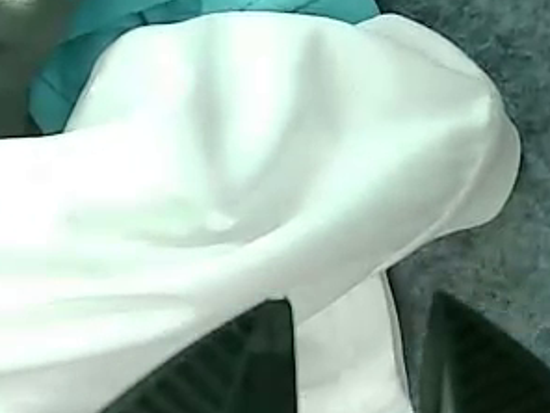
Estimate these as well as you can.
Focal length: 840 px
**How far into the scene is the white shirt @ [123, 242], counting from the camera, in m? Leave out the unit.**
0.183

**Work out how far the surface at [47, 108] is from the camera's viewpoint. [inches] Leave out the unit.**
9.0

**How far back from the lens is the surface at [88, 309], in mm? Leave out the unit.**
185

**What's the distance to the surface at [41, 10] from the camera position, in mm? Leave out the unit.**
194

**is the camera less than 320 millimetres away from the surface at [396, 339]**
yep

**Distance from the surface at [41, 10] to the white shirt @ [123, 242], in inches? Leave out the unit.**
2.2

